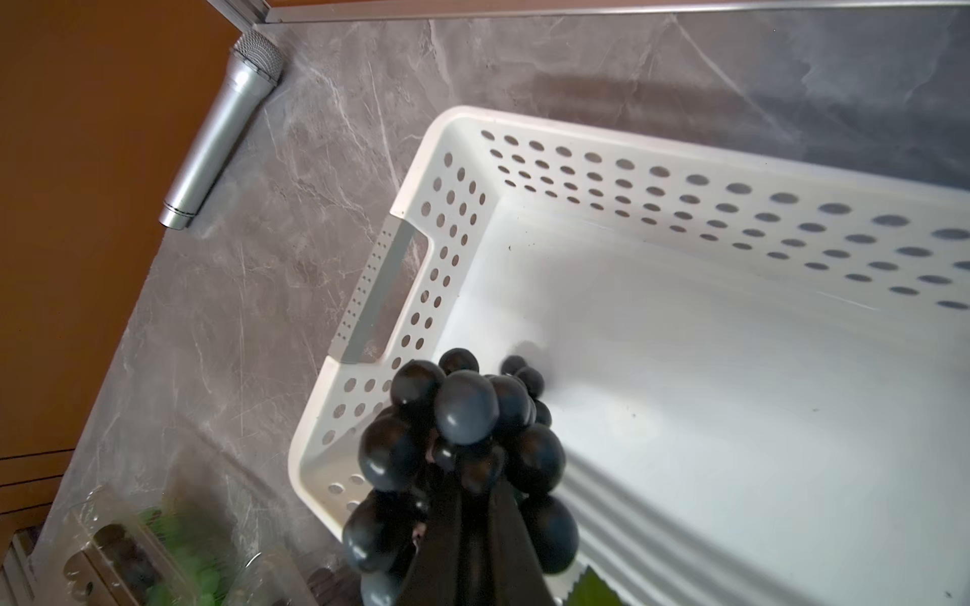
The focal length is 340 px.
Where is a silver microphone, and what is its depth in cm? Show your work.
Pixel: (254, 68)
Edge pixels: (181, 228), (266, 39)
Size in the image = √((266 − 181)² + (228 − 39)²) = 207 px
Physical size ≈ 23.1 cm
Distance = focal length × physical size ÷ size in the image = 340 × 23.1 ÷ 207 = 37.9 cm
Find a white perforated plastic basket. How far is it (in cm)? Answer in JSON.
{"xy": [732, 301], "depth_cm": 18.9}
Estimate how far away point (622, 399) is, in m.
0.20
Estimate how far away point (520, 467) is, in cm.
9.6
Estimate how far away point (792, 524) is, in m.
0.16
